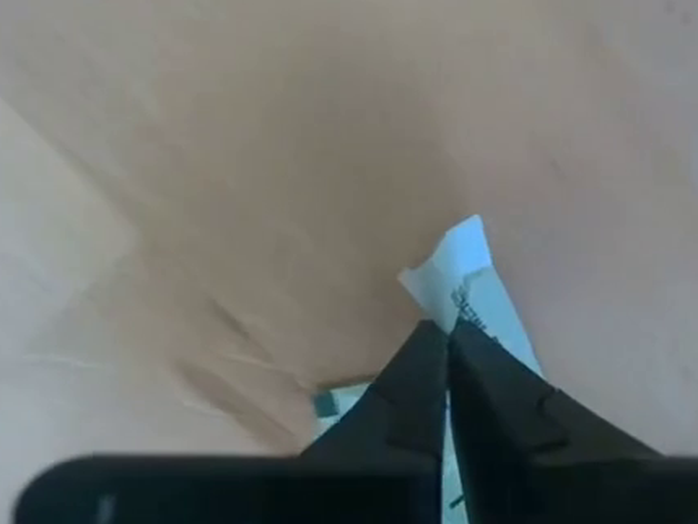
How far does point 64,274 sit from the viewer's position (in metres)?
0.117

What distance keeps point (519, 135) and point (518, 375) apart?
5.3 centimetres

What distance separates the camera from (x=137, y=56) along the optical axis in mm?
103

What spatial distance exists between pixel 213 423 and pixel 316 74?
0.271 feet

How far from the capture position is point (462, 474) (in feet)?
0.283

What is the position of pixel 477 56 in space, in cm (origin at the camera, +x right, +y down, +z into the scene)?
(2.5, -4.0, 10.2)

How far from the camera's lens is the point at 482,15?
3.91 inches

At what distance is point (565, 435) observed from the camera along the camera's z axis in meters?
0.059

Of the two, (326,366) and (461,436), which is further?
(326,366)

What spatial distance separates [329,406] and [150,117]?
0.072 meters

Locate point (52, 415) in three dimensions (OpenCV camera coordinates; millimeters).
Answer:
(-68, 36, 128)

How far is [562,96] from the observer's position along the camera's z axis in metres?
0.104

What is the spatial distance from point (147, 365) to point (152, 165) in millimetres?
45

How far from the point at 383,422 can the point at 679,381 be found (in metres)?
0.097

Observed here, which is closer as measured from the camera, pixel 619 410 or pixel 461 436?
pixel 461 436

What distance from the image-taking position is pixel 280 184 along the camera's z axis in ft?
0.361

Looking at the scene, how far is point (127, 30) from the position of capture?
0.102 meters

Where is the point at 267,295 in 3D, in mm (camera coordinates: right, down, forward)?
(-17, 7, 118)

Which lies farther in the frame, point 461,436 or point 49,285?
point 49,285

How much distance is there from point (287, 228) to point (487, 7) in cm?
5.9

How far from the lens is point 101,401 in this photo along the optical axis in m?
0.126
